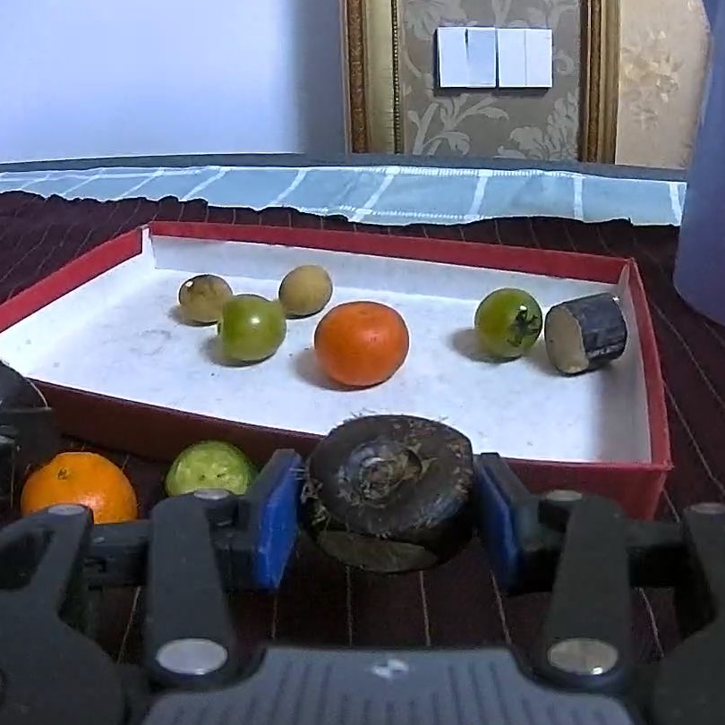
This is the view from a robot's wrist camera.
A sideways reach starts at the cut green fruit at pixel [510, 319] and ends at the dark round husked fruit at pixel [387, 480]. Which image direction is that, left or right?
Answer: left
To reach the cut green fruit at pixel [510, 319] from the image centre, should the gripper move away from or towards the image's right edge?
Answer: towards
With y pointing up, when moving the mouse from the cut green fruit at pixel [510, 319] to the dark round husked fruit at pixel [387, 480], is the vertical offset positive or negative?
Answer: negative
